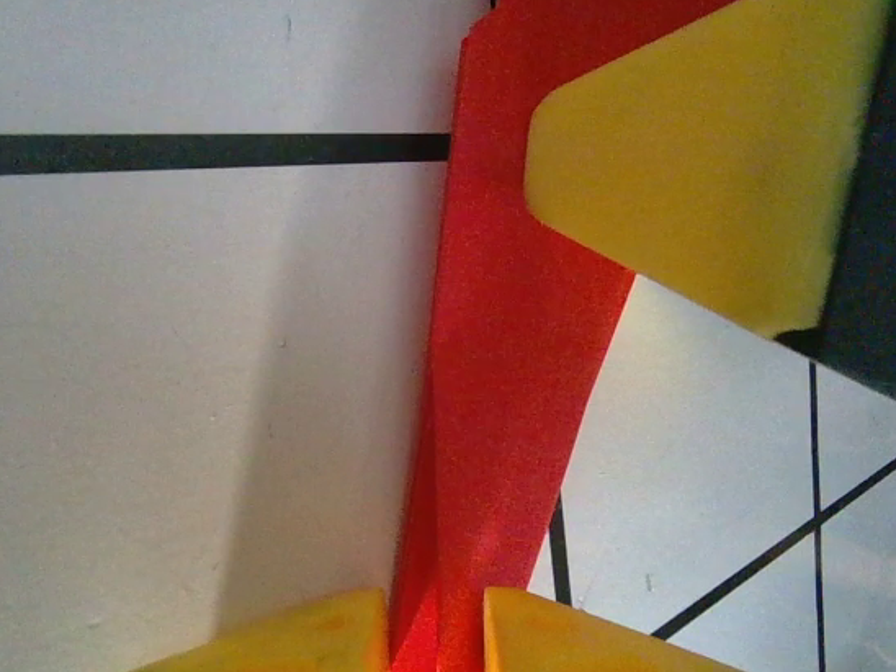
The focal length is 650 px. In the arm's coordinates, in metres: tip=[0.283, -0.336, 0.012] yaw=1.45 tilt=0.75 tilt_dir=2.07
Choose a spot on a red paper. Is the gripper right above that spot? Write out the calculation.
Red paper: pixel (532, 347)
Where the gripper would land: (422, 612)
Gap right in the picture ≈ 0.018 m
Gap up in the picture ≈ 0.039 m
Picture right, in the arm's axes = (cos(yaw), sin(yaw)) = (cos(1.45), sin(1.45)) = (0.121, 0.993)
Picture up, in the arm's axes = (-sin(yaw), cos(yaw)) = (-0.993, 0.121)
Move = gap right × picture right + gap up × picture up = 0.018 × (0.121, 0.993) + 0.039 × (-0.993, 0.121) = (-0.037, 0.023) m
New position = tip + move = (0.283, -0.336) + (-0.037, 0.023) = (0.246, -0.313) m
Length of the move = √((-0.037)² + 0.023²) = 0.044 m
Lined up (within 0.02 m)? 0.044 ≥ 0.02, so no
